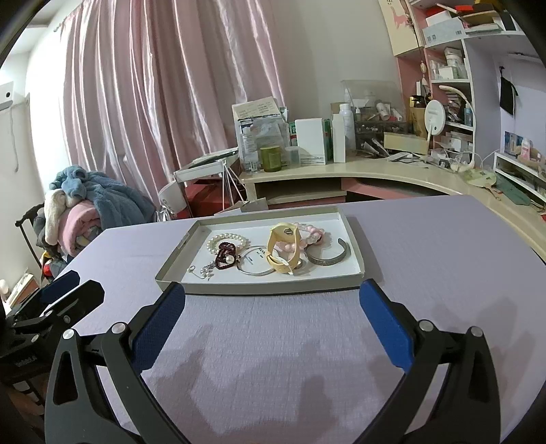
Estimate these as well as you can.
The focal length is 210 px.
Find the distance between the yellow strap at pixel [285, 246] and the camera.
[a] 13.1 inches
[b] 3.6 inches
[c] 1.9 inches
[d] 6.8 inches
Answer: [a]
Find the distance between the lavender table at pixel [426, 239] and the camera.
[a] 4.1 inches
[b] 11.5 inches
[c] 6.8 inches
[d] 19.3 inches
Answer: [b]
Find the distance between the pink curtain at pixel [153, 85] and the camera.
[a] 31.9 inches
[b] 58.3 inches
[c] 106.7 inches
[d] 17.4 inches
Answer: [a]
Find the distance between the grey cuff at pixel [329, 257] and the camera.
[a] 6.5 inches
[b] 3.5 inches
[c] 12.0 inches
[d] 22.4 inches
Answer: [c]
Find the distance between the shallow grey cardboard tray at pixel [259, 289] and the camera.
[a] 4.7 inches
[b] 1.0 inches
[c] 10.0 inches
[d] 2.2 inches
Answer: [c]
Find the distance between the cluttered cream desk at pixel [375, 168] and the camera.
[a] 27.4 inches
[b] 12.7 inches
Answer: [a]
